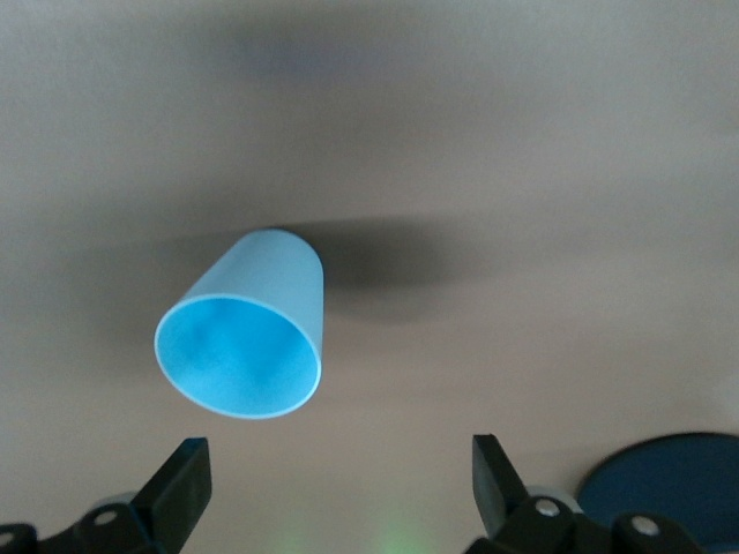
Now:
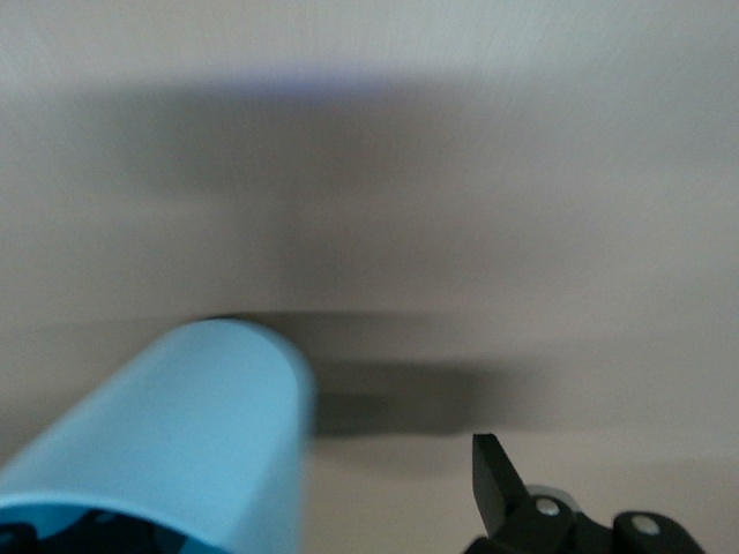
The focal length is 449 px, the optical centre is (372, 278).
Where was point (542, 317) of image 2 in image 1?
[445, 234]
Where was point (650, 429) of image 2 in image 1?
[523, 300]
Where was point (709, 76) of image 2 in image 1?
[520, 90]
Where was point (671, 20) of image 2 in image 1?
[492, 60]
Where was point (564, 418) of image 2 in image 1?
[468, 295]
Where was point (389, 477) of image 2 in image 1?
[366, 338]
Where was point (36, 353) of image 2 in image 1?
[148, 272]
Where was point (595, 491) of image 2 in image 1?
[495, 341]
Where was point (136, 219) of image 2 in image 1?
[201, 190]
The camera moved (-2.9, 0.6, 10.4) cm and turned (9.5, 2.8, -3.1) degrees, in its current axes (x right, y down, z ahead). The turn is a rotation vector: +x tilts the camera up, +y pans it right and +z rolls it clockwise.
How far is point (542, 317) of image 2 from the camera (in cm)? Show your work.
Same point in image 1: (445, 234)
Lens distortion: small
With the camera's turn undone = (445, 234) rotated by (-9.5, -2.8, 3.1) degrees = (423, 312)
Disparity in x = 423 - 542 = -119 px
Pixels from centre = 423 - 372 = 51 px
Depth = (focal length * move right - pixels from centre * move ahead) / disparity = (449 * (-2.9) - 51 * 10.4) / (-119) = (-1302.1 - 530.4) / (-119) = -1832.5 / (-119) = 15.4 cm
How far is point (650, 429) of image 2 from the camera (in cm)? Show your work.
Same point in image 1: (523, 300)
Lens distortion: small
With the camera's turn undone = (523, 300) rotated by (-9.5, -2.8, 3.1) degrees = (499, 383)
Disparity in x = 499 - 650 = -151 px
Pixels from centre = 499 - 372 = 127 px
Depth = (focal length * move right - pixels from centre * move ahead) / disparity = (449 * (-2.9) - 127 * 10.4) / (-151) = (-1302.1 - 1320.8) / (-151) = -2622.9 / (-151) = 17.4 cm
